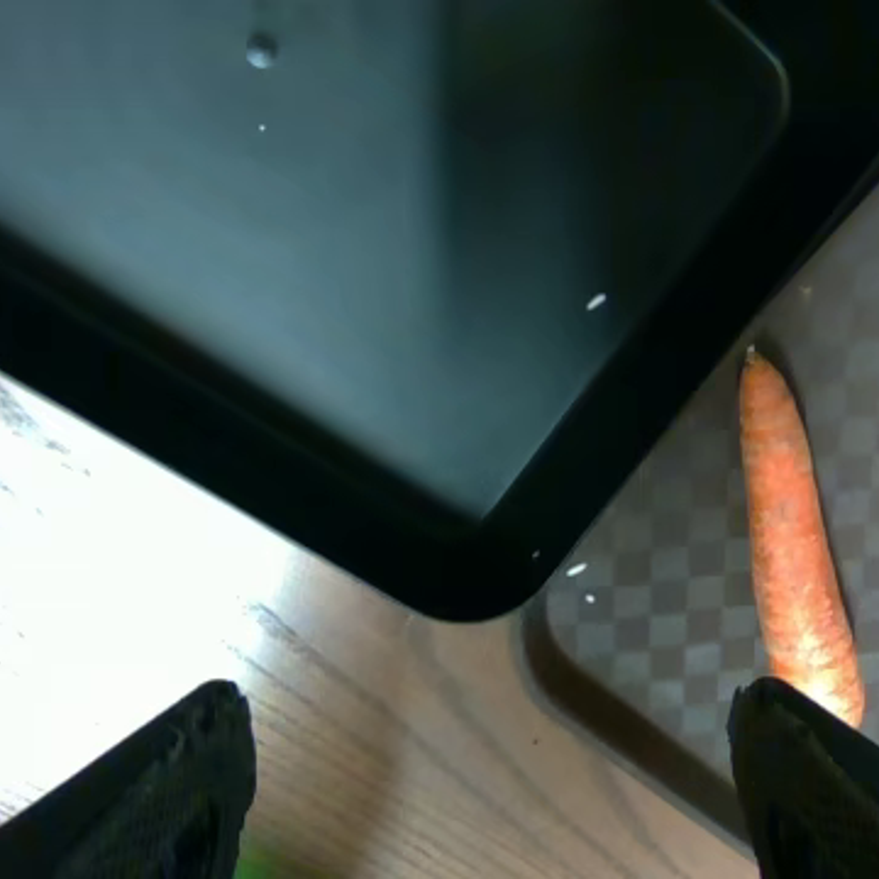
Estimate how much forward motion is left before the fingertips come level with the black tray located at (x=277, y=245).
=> 14.4 cm
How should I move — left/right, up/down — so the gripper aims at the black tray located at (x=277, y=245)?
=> 5.6 cm to the left and 2.5 cm up
